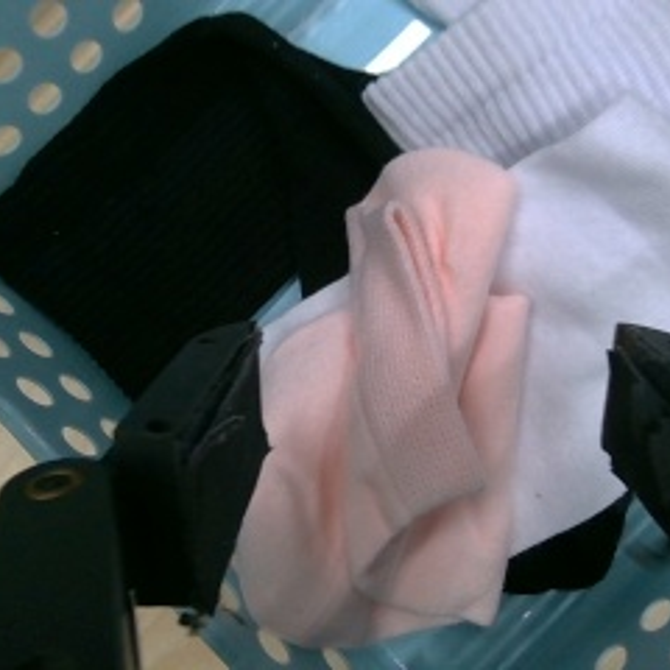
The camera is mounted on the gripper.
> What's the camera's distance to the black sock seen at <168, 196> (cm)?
16.3 centimeters
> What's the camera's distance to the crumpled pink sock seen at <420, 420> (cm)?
12.6 centimeters
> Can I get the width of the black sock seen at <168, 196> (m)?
0.098 meters
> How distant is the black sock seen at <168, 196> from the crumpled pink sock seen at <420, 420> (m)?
0.093 meters
